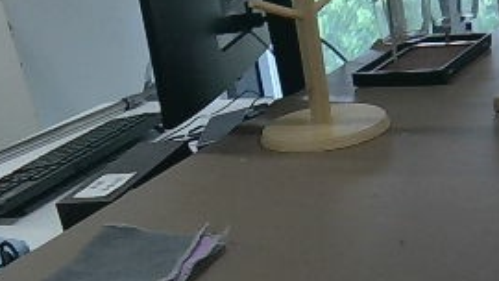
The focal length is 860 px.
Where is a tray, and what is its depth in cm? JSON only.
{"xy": [427, 60], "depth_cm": 118.8}
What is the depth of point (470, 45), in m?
1.22
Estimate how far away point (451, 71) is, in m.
1.12
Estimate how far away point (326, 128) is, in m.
0.95
